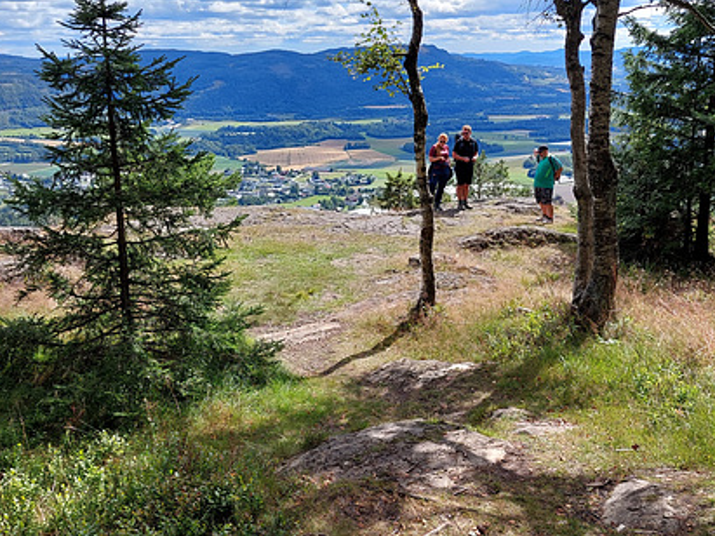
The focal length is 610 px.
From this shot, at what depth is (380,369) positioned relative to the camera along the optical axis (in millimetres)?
9670

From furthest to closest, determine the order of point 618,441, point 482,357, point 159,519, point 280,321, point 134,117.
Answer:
1. point 280,321
2. point 482,357
3. point 134,117
4. point 618,441
5. point 159,519

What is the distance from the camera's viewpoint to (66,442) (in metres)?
7.05

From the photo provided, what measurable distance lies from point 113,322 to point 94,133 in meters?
2.77

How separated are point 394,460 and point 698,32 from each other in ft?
46.6

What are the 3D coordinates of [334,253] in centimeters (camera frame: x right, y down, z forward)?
(-73, -47, 1931)

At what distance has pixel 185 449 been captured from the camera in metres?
6.39

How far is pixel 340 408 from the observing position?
8.29 meters

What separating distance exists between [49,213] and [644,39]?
15029 mm

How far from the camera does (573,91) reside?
9.64 m

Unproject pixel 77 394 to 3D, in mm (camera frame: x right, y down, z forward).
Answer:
(-3511, 1579, 7621)

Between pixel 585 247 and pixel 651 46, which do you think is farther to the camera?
pixel 651 46

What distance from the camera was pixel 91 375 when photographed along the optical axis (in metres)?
7.86

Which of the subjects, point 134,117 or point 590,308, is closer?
point 134,117

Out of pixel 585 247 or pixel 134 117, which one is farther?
pixel 585 247

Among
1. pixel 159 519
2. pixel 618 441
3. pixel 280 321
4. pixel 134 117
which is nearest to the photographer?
pixel 159 519

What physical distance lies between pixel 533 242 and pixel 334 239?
22.0 feet

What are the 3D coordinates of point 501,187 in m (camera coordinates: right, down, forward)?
(12.08, -6.78, 51.17)

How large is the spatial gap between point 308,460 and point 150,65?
537 centimetres

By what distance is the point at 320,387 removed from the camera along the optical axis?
9271 millimetres

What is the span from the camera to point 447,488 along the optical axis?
527 cm

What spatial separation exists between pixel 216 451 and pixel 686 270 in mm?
14127

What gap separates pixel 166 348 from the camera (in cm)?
892
